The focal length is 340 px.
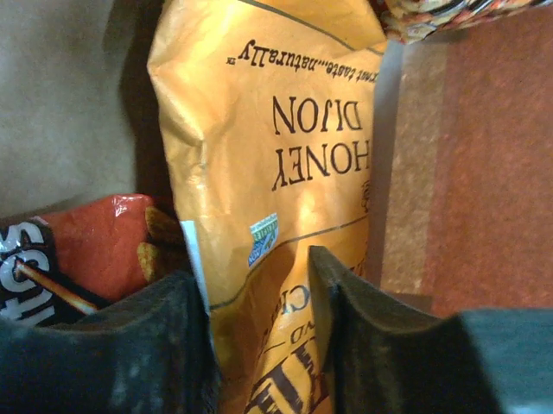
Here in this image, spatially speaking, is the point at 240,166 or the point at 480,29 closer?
the point at 240,166

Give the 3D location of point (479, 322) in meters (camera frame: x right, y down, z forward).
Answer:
(0.020, 0.011, 0.034)

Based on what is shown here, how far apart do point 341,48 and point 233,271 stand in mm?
103

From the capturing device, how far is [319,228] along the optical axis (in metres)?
0.16

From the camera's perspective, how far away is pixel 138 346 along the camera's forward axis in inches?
2.45

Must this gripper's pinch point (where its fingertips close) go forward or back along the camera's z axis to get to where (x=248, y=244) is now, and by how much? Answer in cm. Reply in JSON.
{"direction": "back", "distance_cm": 3.5}

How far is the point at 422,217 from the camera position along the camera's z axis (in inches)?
8.16

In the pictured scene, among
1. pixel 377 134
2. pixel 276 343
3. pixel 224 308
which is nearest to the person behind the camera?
pixel 224 308

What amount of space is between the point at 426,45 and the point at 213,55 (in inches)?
6.07

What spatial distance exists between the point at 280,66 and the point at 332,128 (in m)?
0.04

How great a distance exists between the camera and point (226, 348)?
115 millimetres

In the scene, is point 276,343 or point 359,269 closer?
point 276,343

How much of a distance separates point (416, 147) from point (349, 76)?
72mm

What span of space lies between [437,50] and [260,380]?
0.664 ft

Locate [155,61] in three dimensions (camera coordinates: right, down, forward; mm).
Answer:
(-32, -38, 88)

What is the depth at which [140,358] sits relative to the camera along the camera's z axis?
63mm

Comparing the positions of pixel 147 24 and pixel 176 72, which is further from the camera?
pixel 147 24

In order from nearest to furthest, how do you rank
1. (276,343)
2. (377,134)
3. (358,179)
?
(276,343) < (358,179) < (377,134)

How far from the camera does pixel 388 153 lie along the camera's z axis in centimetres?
20.5

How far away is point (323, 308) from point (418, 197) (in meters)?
0.13

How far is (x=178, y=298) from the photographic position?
89mm

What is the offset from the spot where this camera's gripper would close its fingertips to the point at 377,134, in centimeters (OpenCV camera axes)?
(6.5, -6.2, 5.2)

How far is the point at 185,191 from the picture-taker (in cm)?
9.6

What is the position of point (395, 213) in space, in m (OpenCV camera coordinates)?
(0.072, 0.003, 0.209)

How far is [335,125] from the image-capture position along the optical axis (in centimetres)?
15.9

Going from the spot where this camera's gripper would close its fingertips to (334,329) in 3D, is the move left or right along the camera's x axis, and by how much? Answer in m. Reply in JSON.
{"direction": "right", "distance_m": 0.022}

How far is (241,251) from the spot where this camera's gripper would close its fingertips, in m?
0.04
